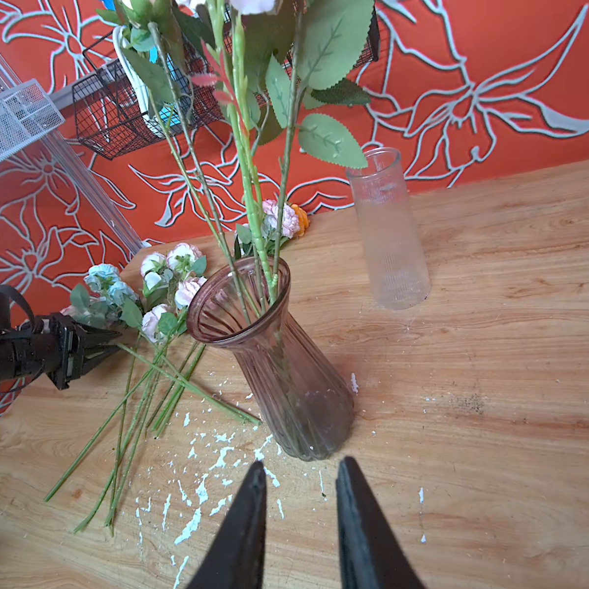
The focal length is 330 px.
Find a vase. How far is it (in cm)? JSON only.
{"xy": [303, 395], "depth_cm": 32.5}
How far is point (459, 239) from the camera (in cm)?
54.7
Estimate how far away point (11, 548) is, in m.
0.45
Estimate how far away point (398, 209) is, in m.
0.40
